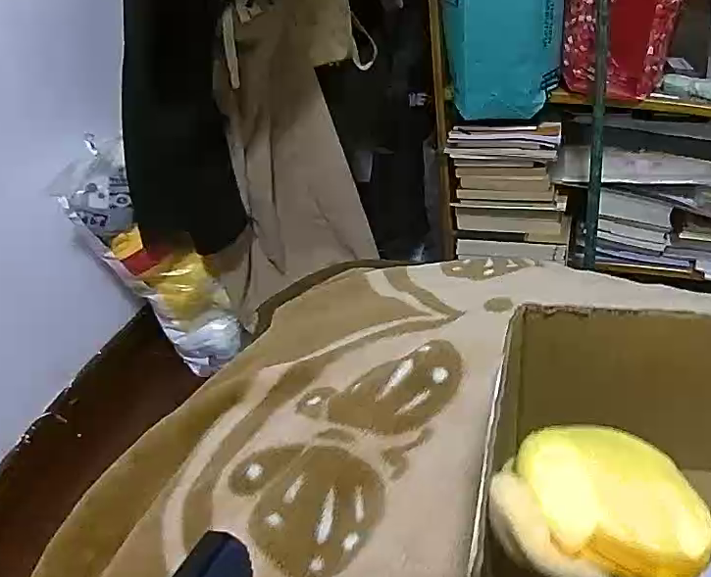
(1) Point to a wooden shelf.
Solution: (639,101)
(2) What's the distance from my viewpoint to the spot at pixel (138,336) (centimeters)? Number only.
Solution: 123.0
